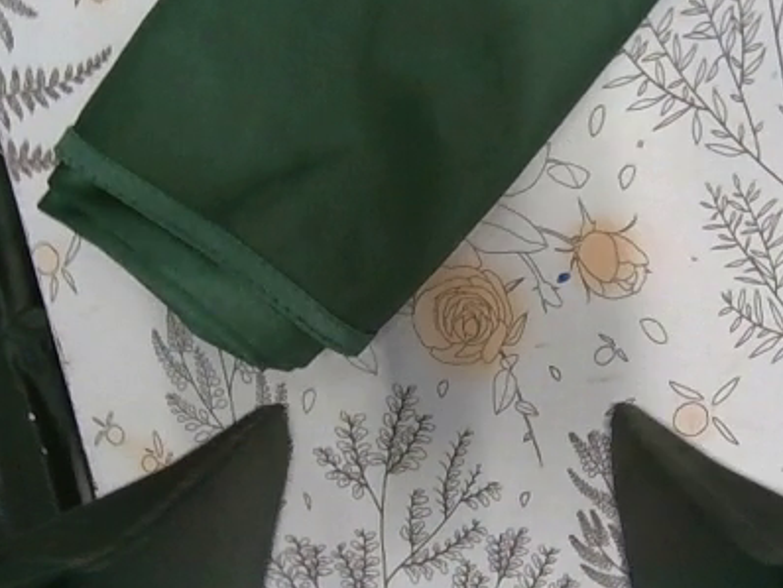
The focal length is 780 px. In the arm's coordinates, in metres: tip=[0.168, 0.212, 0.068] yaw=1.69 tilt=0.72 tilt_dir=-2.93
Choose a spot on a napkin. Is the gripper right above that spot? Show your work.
Napkin: pixel (366, 48)
Where the gripper would land: (466, 363)
Error right in the picture ≈ -0.020 m
Error up in the picture ≈ 0.075 m
Picture right, in the arm's axes = (cos(yaw), sin(yaw)) = (cos(1.69), sin(1.69)) = (-0.119, 0.993)
Picture up, in the arm's axes = (-sin(yaw), cos(yaw)) = (-0.993, -0.119)
Move = error right * picture right + error up * picture up = -0.020 * (-0.119, 0.993) + 0.075 * (-0.993, -0.119) = (-0.072, -0.029) m
New position = tip + move = (0.168, 0.212) + (-0.072, -0.029) = (0.096, 0.183) m
Distance to move = sqrt((-0.072)^2 + (-0.029)^2) = 0.078 m
Lined up (within 0.02 m)? 0.078 >= 0.02, so no
